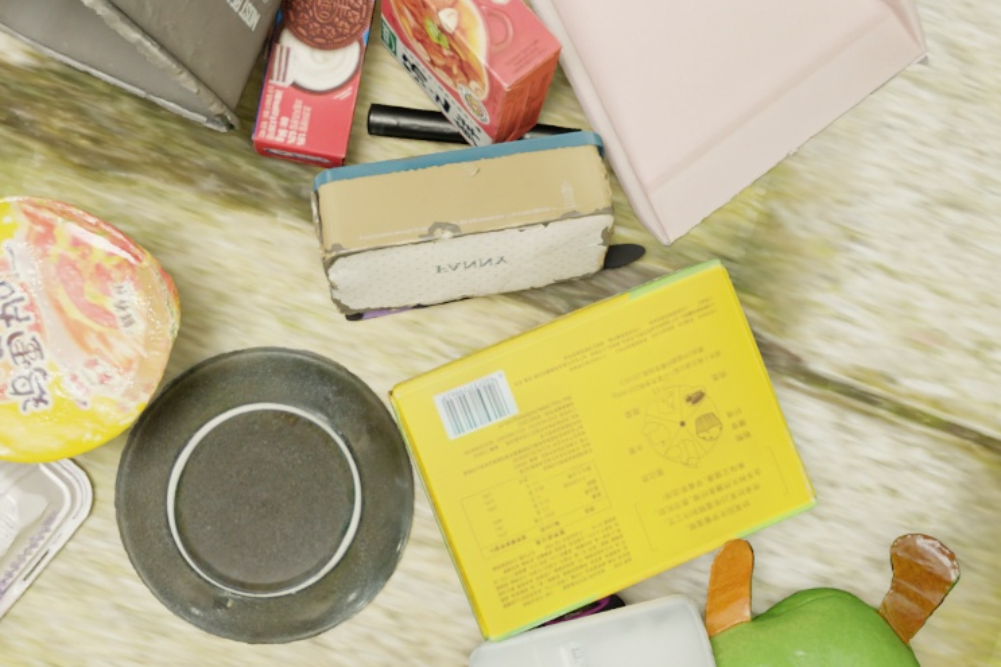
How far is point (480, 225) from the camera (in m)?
0.685
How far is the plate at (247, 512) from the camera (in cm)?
73.6
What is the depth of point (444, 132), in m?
0.746
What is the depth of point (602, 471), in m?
0.696
